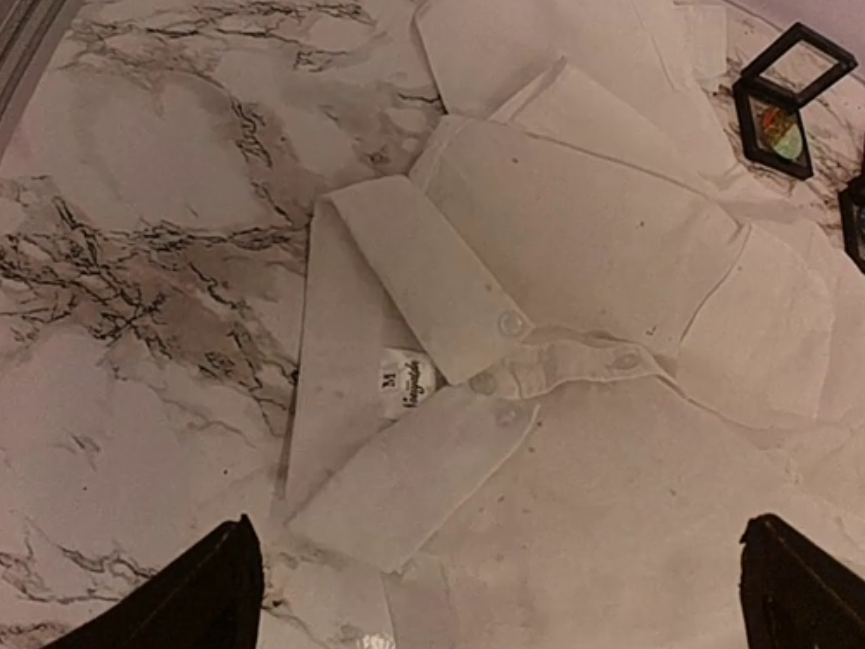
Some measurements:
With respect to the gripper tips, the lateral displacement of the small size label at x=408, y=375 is four centimetres left.
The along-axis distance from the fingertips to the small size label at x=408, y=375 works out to fifteen centimetres.
